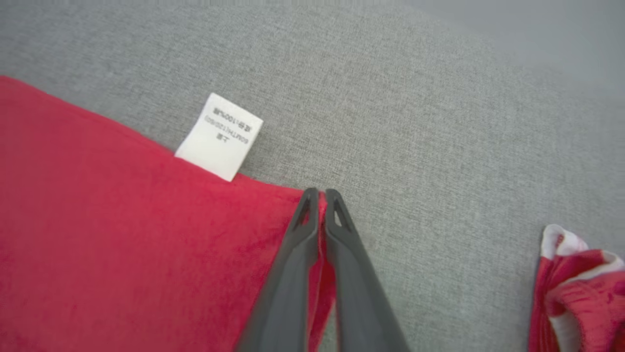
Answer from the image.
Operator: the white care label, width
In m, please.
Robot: 0.026 metres.
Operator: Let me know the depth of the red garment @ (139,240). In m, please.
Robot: 0.101 metres.
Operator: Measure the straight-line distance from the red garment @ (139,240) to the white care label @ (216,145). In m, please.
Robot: 0.051 metres.
